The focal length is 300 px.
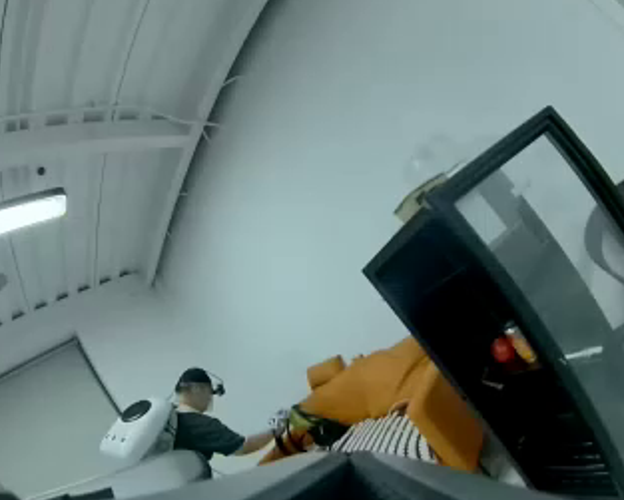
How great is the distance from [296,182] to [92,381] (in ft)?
8.007

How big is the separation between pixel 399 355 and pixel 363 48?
1592 millimetres

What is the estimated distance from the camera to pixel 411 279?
0.840 m

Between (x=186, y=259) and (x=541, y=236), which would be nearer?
(x=541, y=236)

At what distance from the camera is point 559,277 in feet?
1.601

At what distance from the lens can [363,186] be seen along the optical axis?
1.554 m

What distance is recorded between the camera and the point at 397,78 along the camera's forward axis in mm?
1339

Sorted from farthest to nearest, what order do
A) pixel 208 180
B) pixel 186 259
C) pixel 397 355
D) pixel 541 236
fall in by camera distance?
pixel 186 259 → pixel 208 180 → pixel 397 355 → pixel 541 236

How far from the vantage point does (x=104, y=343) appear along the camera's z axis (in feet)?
8.027

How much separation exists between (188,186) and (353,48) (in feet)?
5.460

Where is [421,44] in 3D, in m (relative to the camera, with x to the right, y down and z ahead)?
(0.472, -0.969, 1.238)

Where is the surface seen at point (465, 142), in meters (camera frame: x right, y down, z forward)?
(0.658, -0.496, 1.215)

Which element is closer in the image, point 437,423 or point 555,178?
point 555,178

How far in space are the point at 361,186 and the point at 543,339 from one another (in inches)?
48.34

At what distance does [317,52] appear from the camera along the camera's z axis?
1.564 m

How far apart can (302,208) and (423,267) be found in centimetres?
112.6

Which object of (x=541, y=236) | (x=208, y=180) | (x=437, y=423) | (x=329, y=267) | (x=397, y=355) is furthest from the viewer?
(x=208, y=180)

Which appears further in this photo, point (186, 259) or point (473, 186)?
point (186, 259)

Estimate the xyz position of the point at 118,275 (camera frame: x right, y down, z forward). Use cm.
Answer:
(-201.8, 20.9, 291.1)

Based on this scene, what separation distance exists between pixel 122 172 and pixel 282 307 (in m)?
1.565

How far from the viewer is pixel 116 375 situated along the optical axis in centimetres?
231.9

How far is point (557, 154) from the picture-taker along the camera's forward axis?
1.744 ft

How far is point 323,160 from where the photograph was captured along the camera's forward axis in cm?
166.9
